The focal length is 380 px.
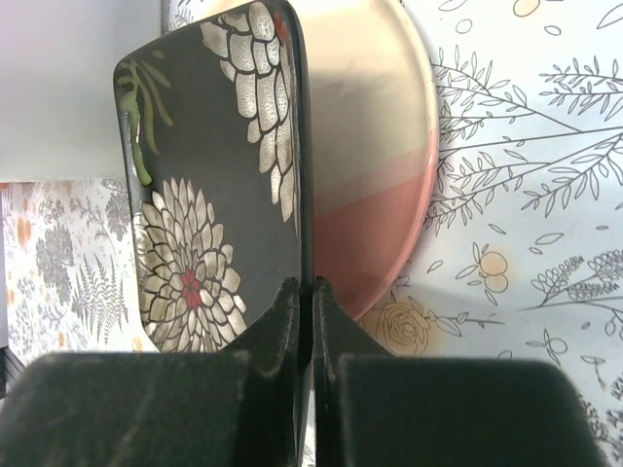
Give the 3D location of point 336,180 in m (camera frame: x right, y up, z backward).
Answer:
(0.012, 0.028, -0.189)

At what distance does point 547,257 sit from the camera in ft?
0.46

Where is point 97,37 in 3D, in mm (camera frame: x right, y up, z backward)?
(-138, 130, -244)

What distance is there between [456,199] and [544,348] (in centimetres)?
6.6

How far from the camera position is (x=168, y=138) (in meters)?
0.22

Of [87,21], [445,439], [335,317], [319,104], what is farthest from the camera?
[87,21]

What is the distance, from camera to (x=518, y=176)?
14.4 cm

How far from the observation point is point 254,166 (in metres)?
0.17

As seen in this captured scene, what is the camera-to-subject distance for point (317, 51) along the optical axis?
0.19 metres

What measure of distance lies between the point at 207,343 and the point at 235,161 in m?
0.12

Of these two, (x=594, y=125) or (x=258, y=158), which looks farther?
(x=258, y=158)

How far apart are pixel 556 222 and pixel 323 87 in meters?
0.12

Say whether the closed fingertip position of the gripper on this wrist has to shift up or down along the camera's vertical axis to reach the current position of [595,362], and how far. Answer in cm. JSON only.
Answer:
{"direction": "down", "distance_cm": 2.4}

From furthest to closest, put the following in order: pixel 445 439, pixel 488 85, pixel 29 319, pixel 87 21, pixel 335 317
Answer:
pixel 29 319, pixel 87 21, pixel 488 85, pixel 335 317, pixel 445 439

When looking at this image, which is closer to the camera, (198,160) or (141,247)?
(198,160)

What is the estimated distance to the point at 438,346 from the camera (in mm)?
169

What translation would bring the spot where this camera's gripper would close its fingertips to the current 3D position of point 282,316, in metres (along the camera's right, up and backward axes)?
(-0.006, -0.002, 0.049)

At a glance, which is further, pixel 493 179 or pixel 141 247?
pixel 141 247

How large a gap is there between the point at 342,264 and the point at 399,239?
0.112ft

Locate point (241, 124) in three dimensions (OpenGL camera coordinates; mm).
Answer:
(-30, 49, -166)

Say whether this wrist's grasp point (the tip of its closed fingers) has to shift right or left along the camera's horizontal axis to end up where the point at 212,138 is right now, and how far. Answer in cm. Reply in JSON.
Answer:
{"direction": "left", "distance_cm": 4.7}

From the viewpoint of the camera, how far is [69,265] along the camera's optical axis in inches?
18.22

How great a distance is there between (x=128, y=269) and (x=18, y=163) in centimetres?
14.6

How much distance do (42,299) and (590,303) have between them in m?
0.64

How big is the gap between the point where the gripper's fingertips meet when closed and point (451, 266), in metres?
0.06

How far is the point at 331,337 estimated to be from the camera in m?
0.09

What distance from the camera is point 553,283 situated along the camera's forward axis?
0.456 ft
